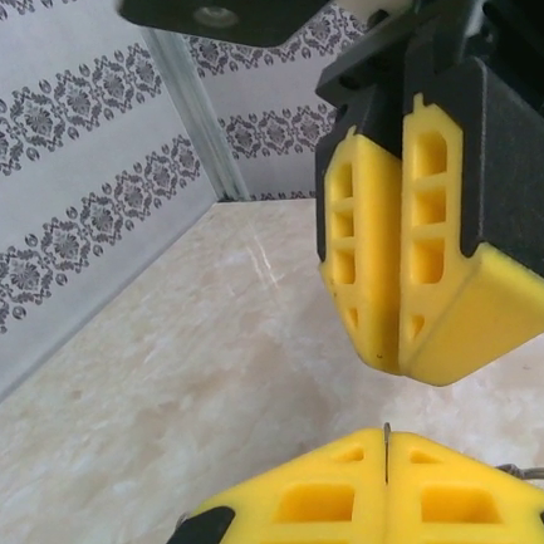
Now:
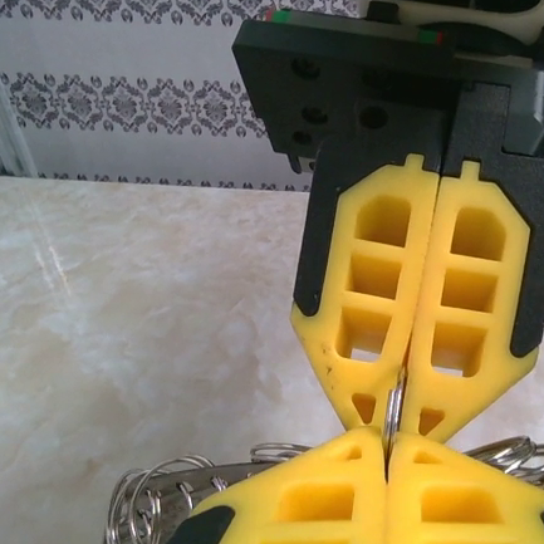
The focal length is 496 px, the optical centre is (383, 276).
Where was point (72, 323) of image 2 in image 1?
[282, 327]
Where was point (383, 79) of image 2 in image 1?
moved
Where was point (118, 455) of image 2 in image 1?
[321, 441]
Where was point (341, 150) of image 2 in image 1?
moved
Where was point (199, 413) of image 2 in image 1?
[382, 409]
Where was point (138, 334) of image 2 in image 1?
[331, 337]
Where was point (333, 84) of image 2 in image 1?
moved
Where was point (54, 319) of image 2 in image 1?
[269, 324]
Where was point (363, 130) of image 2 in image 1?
moved
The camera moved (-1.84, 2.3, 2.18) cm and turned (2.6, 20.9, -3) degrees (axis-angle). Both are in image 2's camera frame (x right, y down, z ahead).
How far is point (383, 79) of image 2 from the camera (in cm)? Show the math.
Match in image 1: it moved, so can't triangulate
Depth ≈ 10.9 cm
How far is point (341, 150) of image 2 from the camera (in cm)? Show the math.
Match in image 1: it moved, so can't triangulate
Depth ≈ 10.5 cm
